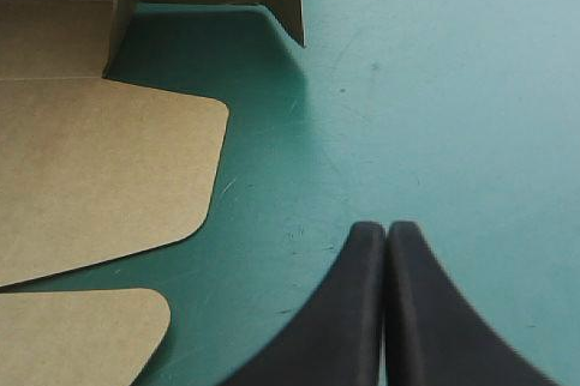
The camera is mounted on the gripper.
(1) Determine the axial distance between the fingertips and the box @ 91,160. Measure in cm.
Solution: Approximately 23cm.
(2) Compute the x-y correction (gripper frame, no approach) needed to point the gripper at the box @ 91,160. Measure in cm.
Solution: 18cm to the left; 9cm down.
